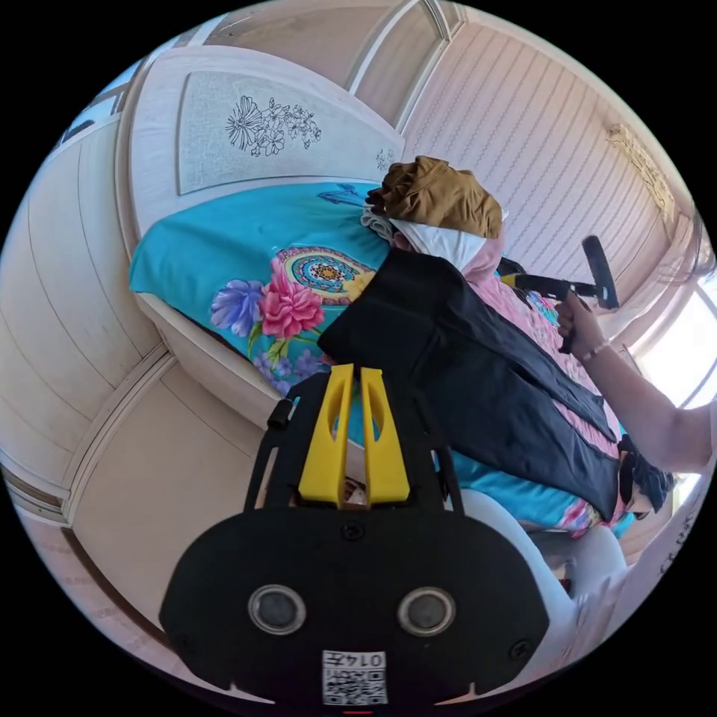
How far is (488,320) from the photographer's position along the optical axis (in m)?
0.415

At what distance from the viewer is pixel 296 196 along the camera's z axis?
58.8cm

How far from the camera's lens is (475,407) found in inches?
11.15

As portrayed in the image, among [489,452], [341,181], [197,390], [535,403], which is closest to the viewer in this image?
[489,452]

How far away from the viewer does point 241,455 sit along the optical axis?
0.657 metres

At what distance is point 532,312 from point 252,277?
3.371ft

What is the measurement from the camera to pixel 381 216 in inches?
20.60

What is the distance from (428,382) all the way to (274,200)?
0.686 metres

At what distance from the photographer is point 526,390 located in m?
0.335

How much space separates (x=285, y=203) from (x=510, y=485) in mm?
909

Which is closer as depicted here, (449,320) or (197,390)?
(449,320)

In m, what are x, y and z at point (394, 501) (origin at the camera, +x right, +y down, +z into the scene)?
(0.011, 0.044, 0.060)

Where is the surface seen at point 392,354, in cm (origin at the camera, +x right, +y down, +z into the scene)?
(4.1, -1.5, 27.3)

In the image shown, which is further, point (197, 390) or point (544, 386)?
point (197, 390)

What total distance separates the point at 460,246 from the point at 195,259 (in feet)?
1.940

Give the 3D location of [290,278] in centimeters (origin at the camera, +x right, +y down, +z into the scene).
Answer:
(-12.1, -14.8, 33.1)

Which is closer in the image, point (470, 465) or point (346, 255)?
point (470, 465)

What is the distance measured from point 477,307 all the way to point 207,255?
55.6 centimetres

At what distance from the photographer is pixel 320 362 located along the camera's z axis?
26.9cm

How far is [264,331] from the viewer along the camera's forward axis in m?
0.278

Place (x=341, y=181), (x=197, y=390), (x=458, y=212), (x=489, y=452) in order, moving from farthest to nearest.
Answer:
(x=341, y=181) → (x=197, y=390) → (x=458, y=212) → (x=489, y=452)

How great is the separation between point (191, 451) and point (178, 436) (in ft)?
0.280

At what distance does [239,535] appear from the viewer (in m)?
0.041
